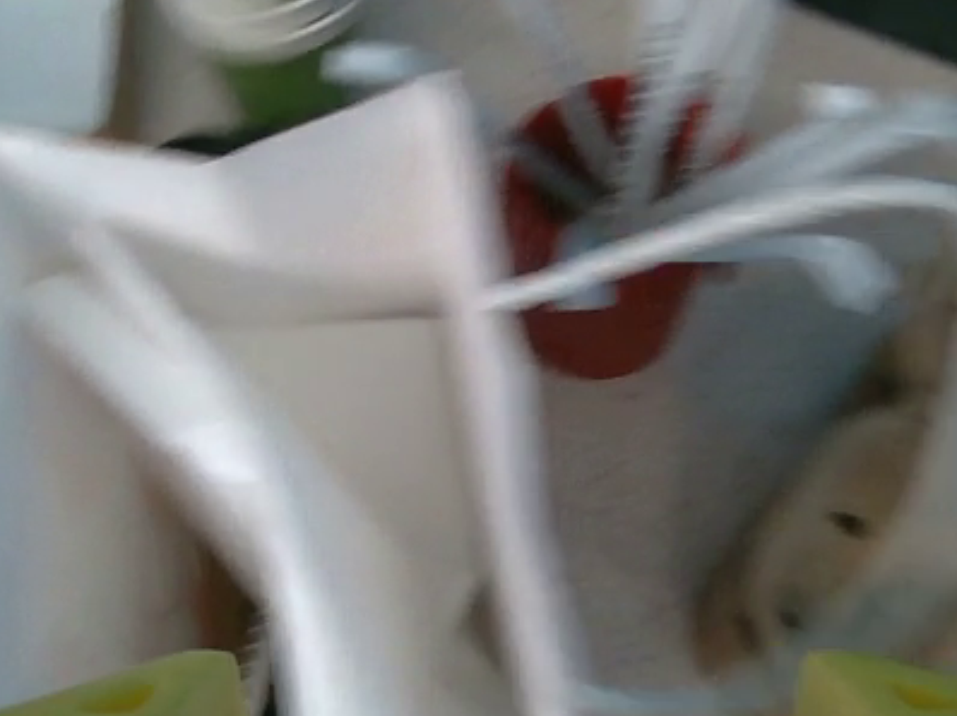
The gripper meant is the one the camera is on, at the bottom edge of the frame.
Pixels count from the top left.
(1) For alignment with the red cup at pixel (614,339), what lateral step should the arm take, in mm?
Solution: Roughly 47 millimetres right for the red cup at pixel (614,339).
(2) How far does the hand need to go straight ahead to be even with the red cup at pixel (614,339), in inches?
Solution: 12.5 inches from the fingertips.
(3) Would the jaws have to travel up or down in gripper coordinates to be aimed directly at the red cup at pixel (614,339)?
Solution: In gripper coordinates, the vertical direction toward the red cup at pixel (614,339) is down.
